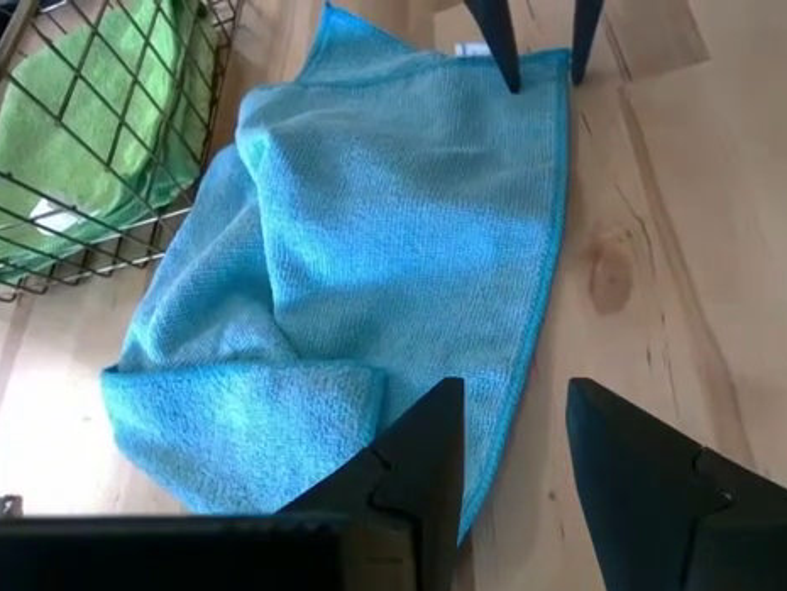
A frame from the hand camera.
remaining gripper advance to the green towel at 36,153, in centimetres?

about 26 cm

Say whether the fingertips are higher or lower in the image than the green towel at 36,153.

lower

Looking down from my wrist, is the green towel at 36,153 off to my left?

yes

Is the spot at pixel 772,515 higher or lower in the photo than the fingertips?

lower

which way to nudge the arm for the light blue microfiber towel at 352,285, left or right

left

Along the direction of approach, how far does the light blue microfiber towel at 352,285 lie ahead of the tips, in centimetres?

about 14 cm

